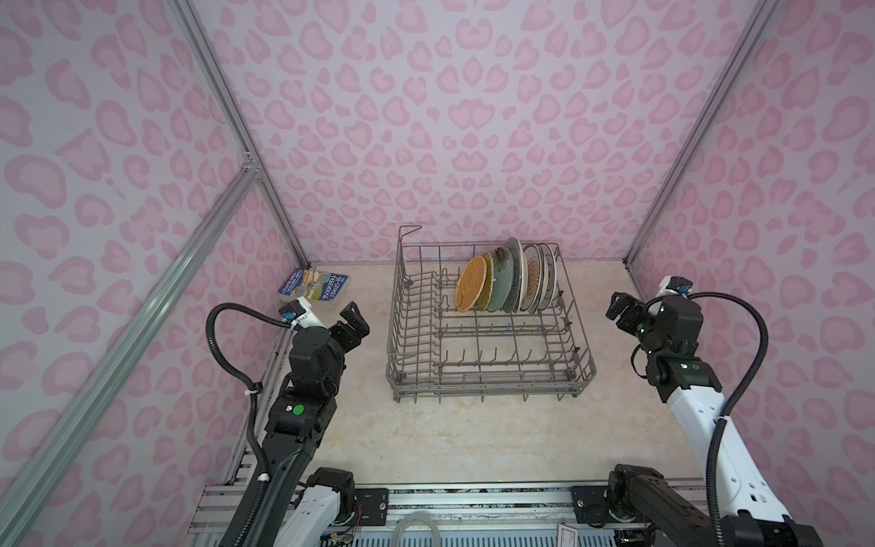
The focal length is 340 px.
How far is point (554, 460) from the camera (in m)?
0.816
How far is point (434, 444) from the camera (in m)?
0.839
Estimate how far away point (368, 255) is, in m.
1.246
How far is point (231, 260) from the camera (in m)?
0.885
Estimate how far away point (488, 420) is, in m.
0.879
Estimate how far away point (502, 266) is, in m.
1.016
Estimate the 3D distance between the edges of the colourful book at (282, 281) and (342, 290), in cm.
20.6
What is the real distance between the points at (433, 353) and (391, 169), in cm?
54.4
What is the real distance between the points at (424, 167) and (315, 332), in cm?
63.9
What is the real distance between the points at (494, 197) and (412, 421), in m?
0.699
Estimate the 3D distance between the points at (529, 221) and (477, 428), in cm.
67.2
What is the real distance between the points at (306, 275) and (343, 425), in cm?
54.1
